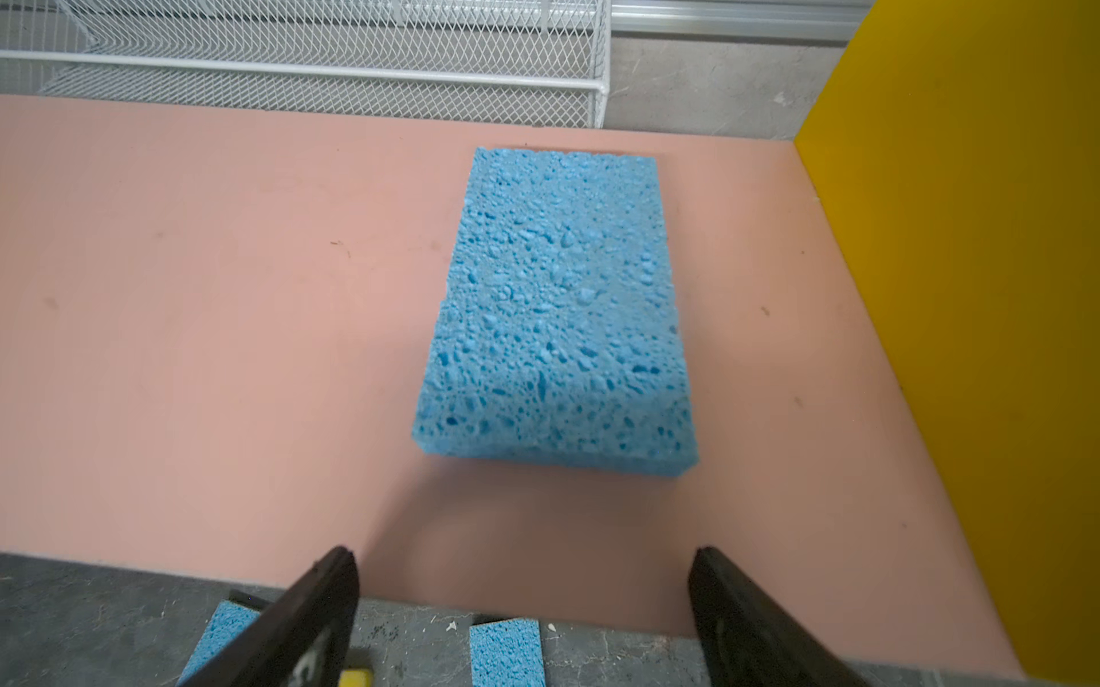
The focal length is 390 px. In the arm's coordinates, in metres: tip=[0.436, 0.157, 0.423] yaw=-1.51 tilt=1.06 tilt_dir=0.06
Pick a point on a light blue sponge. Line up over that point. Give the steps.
Light blue sponge: pixel (506, 645)
Spot straight below the gripper: (521, 567)
Offset right in the picture ~ -0.013 m
Offset up in the picture ~ -0.030 m
Picture right, in the arm's axes = (cos(yaw), sin(yaw)) = (cos(-1.51), sin(-1.51)) = (0.061, -0.998)
Picture up, in the arm's axes = (-sin(yaw), cos(yaw)) = (0.998, 0.061)
Move = offset right * picture right + offset up * picture up = -0.013 * (0.061, -0.998) + (-0.030) * (0.998, 0.061) = (-0.031, 0.011) m
New position = tip + move = (0.436, 0.157) + (-0.031, 0.011) = (0.405, 0.168) m
Distance to move = sqrt((-0.031)**2 + 0.011**2) = 0.033 m
Lined up before moving (within 0.02 m)? 0.033 >= 0.02, so no
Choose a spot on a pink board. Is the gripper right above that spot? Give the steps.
Pink board: pixel (227, 249)
Spot straight below the gripper: (521, 567)
Offset right in the picture ~ -0.119 m
Offset up in the picture ~ 0.107 m
Picture right, in the arm's axes = (cos(yaw), sin(yaw)) = (cos(-1.51), sin(-1.51)) = (0.061, -0.998)
Picture up, in the arm's axes = (-sin(yaw), cos(yaw)) = (0.998, 0.061)
Move = offset right * picture right + offset up * picture up = -0.119 * (0.061, -0.998) + 0.107 * (0.998, 0.061) = (0.100, 0.125) m
New position = tip + move = (0.436, 0.157) + (0.100, 0.125) = (0.536, 0.282) m
Distance to move = sqrt(0.100**2 + 0.125**2) = 0.160 m
Lined up (within 0.02 m)? 0.160 >= 0.02, so no
